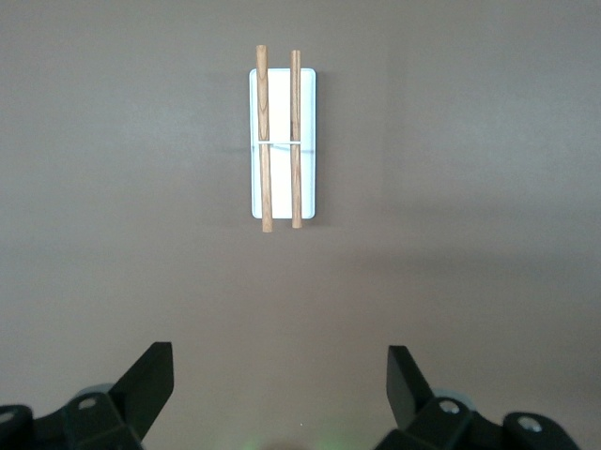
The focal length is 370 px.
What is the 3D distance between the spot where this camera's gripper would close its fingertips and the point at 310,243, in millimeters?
466

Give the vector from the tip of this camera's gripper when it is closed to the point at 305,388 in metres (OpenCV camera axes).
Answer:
(0.014, 0.234, 0.507)

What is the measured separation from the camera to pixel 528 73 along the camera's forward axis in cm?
57.0

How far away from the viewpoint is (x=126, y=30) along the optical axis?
22.78 inches

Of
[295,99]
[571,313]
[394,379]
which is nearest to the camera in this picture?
[394,379]

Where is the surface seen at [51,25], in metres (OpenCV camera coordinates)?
(-0.405, -0.327, 0.581)

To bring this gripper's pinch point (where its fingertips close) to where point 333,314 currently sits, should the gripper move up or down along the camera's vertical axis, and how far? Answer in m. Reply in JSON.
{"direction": "down", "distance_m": 0.090}

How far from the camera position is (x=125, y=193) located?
24.57 inches

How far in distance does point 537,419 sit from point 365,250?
0.521 m

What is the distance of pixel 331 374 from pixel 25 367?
57.8 centimetres

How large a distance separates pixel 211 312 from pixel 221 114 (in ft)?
1.131

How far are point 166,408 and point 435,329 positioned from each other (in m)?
0.523

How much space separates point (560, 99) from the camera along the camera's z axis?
57.5cm

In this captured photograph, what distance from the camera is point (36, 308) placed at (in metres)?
0.664

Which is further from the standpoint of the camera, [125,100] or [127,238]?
[127,238]

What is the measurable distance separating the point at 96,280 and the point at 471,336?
26.77 inches

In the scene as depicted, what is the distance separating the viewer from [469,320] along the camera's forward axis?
640mm

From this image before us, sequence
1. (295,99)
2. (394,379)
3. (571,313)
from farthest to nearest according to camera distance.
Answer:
(571,313) > (295,99) > (394,379)

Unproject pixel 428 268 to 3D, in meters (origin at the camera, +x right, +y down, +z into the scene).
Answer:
(0.216, 0.068, 0.628)

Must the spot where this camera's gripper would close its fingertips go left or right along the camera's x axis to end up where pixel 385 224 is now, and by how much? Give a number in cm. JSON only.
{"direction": "right", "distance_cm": 14.9}

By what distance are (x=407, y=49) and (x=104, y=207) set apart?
1.866 feet

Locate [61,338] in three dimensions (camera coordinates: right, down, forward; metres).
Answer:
(-0.451, 0.205, 0.672)

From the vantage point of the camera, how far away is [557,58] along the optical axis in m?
0.565

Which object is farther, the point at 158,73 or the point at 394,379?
the point at 158,73

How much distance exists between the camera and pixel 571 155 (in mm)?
588

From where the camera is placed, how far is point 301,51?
57.6cm
